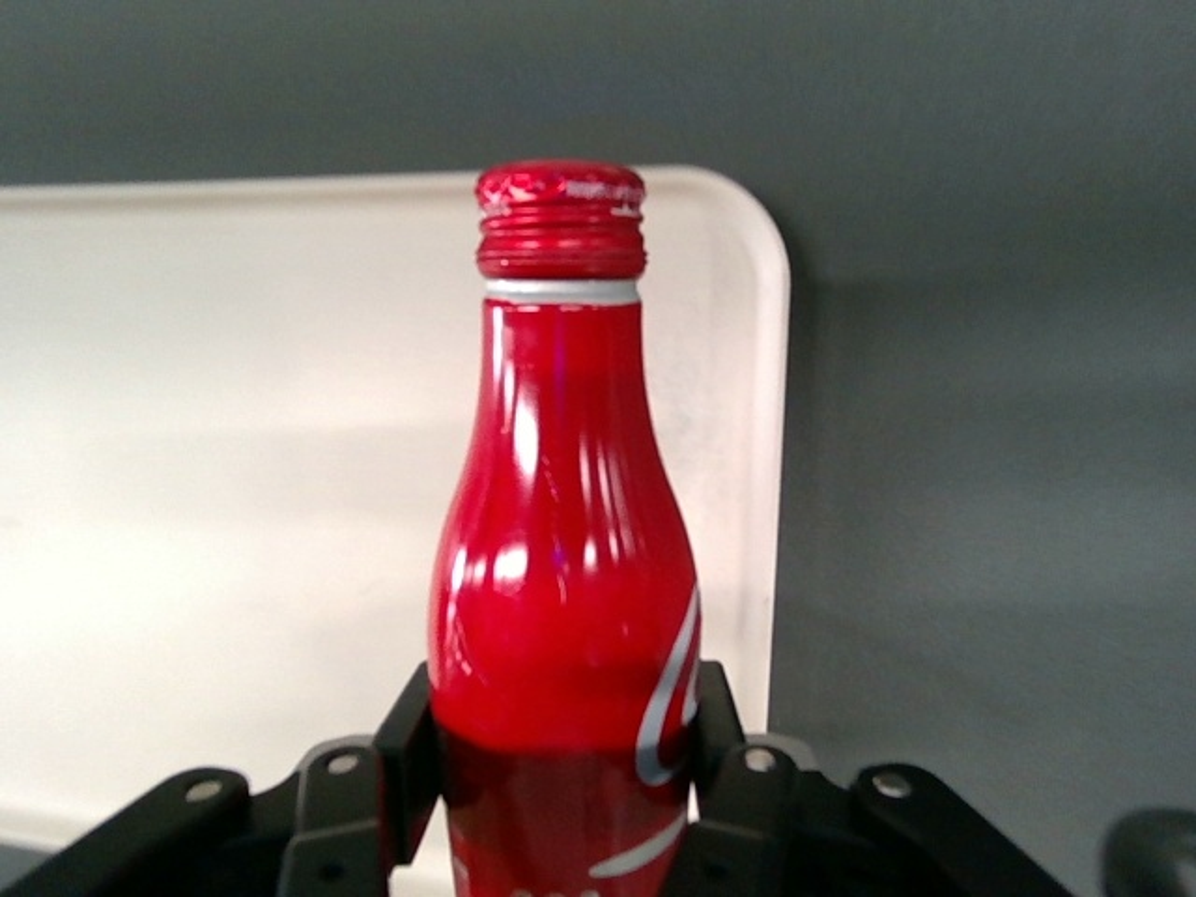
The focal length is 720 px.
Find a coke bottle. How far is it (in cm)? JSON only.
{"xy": [563, 621], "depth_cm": 11.2}
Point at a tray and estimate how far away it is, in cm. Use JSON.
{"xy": [238, 359], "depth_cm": 25.9}
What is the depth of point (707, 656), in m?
0.241
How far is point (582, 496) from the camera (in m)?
0.112
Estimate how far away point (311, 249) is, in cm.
24.9
